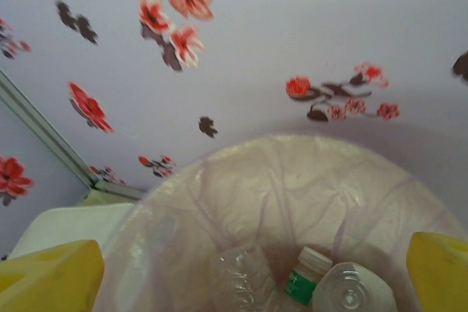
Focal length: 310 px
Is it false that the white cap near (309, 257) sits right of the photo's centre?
no
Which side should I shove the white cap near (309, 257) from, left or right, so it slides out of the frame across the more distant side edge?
right
